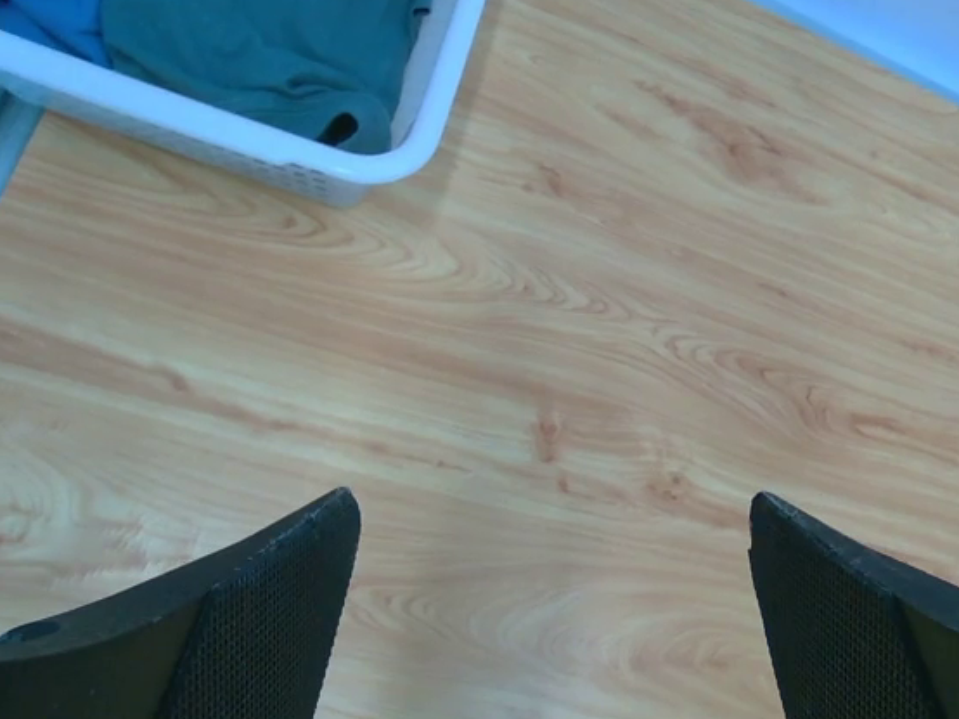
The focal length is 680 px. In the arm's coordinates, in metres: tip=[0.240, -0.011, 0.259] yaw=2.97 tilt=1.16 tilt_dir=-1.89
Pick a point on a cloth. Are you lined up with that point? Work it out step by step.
Cloth: at (312, 64)
Where the gripper would land, going straight down: (416, 565)
Error right in the image: about -0.079 m
Error up in the image: about 0.259 m
Image right, in the arm's axes = (cos(yaw), sin(yaw)) = (cos(2.97), sin(2.97)) = (-0.985, 0.171)
Image up, in the arm's axes = (-sin(yaw), cos(yaw)) = (-0.171, -0.985)
Move = error right * image right + error up * image up = -0.079 * (-0.985, 0.171) + 0.259 * (-0.171, -0.985) = (0.034, -0.269) m
New position = tip + move = (0.240, -0.011) + (0.034, -0.269) = (0.274, -0.280) m
Length of the move = sqrt(0.034^2 + (-0.269)^2) = 0.271 m
Lined up (within 0.02 m)? 0.271 >= 0.02, so no
